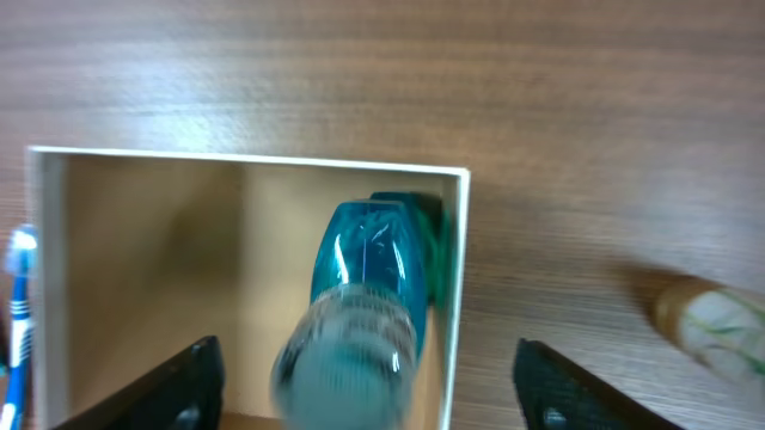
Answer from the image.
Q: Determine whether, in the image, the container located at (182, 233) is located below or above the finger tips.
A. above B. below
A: A
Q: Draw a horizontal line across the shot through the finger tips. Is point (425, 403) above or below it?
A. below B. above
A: A
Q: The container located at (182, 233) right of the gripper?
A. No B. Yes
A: A
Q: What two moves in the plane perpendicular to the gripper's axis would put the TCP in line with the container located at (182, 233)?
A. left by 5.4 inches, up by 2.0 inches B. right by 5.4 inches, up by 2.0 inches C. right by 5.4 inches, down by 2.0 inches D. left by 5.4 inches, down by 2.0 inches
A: D
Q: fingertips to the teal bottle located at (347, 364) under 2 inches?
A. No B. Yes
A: B
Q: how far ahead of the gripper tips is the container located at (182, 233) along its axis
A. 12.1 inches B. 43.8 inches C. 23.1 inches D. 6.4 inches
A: D
